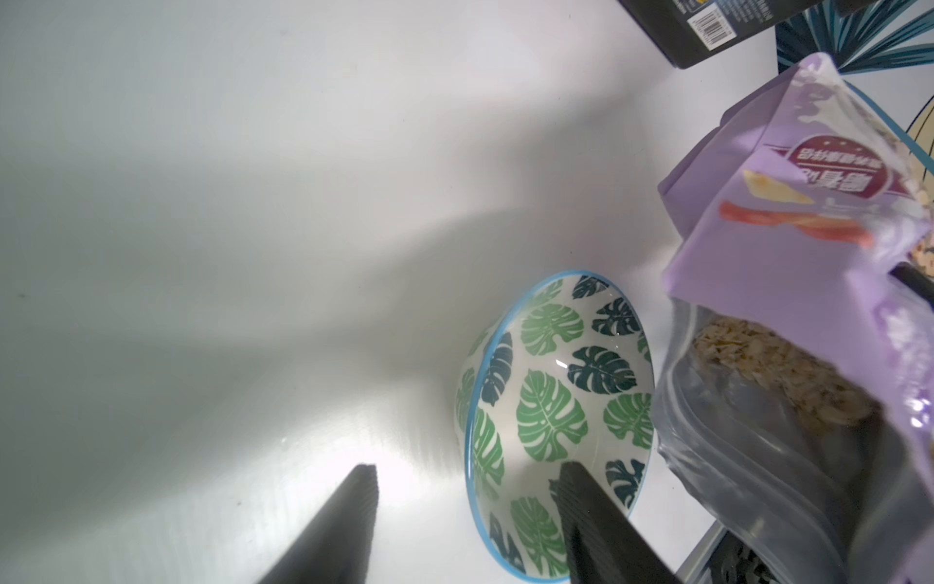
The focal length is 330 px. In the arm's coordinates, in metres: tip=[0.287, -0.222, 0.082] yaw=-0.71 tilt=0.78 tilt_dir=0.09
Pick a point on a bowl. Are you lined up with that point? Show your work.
Bowl: at (552, 402)
Spot straight below the gripper: (384, 415)
Error right in the image: about 0.094 m
Error up in the image: about -0.005 m, ignoring height (the point only appears above the landing spot because of the viewpoint)
Image right, in the arm's axes = (cos(yaw), sin(yaw)) = (cos(-0.71), sin(-0.71)) = (0.758, -0.652)
Image up, in the arm's axes = (-sin(yaw), cos(yaw)) = (0.652, 0.758)
Move = error right * image right + error up * image up = 0.094 * (0.758, -0.652) + (-0.005) * (0.652, 0.758) = (0.068, -0.065) m
Goal = tip + move = (0.287, -0.222) + (0.068, -0.065) = (0.355, -0.287) m
Distance to move = sqrt(0.068^2 + (-0.065)^2) = 0.094 m
Lined up (within 0.02 m)? 0.094 >= 0.02, so no
